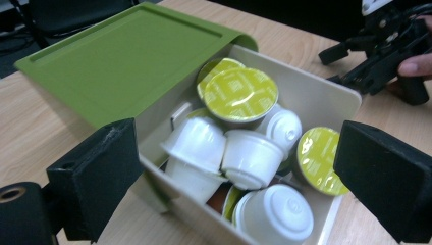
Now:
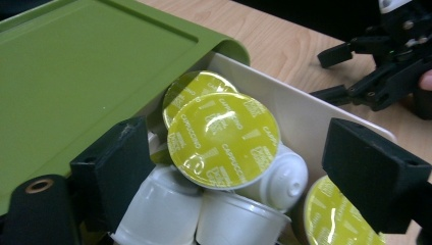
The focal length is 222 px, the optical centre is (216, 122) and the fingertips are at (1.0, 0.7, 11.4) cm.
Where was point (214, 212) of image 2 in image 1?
[235, 146]
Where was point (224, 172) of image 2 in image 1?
[241, 111]
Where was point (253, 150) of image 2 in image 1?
[260, 100]
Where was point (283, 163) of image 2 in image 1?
[283, 117]
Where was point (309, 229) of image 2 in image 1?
[300, 161]
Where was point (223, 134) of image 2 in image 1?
[240, 91]
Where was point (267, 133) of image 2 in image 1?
[269, 90]
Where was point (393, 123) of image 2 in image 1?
[385, 108]
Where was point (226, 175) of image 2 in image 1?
[243, 113]
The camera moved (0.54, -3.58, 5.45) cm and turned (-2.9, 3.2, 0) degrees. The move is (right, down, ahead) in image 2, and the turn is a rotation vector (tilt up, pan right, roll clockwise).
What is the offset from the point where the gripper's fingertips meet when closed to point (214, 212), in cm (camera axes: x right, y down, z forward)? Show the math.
In image 1: (235, 146)
Lens distortion: small
Without the rotation = (235, 146) rotated by (2.9, -3.2, 0) degrees = (223, 135)
Disparity in y = 135 − 212 = -77 px
Pixels from centre = 135 − 122 = 13 px
Depth = (focal length × move down − pixels from centre × move ahead) ÷ disparity = (222 × (-3.58) − 13 × 5.45) ÷ (-77) = (-794.76 − 70.85) ÷ (-77) = -865.61 ÷ (-77) = 11.2 cm
Right of the camera = (x − centre x) × depth ÷ focal length = (214 − 216) × 11.2 ÷ 222 = -0.1 cm
Down from the camera = (y − centre y) × depth ÷ focal length = (212 − 122) × 11.2 ÷ 222 = 4.5 cm
Offset = (right, down, depth) − fingertips = (-0.1, 4.5, 11.2) − (1.0, 0.7, 11.4) = (-1.1, 3.8, -0.2) cm
Would the fingertips close on that exact spot? no
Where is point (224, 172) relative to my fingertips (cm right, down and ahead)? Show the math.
In image 1: (241, 111)
Lens distortion: small
Without the rotation = (241, 111) rotated by (2.9, -3.2, 0) degrees = (229, 100)
Disparity in y = 100 − 172 = -72 px
Pixels from centre = 100 − 122 = -22 px
Depth = (focal length × move down − pixels from centre × move ahead) ÷ disparity = (222 × (-3.58) − (-22) × 5.45) ÷ (-72) = (-794.76 − (-119.9)) ÷ (-72) = -674.86 ÷ (-72) = 9.4 cm
Right of the camera = (x − centre x) × depth ÷ focal length = (224 − 216) × 9.4 ÷ 222 = 0.3 cm
Down from the camera = (y − centre y) × depth ÷ focal length = (172 − 122) × 9.4 ÷ 222 = 2.1 cm
Offset = (right, down, depth) − fingertips = (0.3, 2.1, 9.4) − (1.0, 0.7, 11.4) = (-0.7, 1.4, -2.0) cm
Would the fingertips close on that exact spot? yes
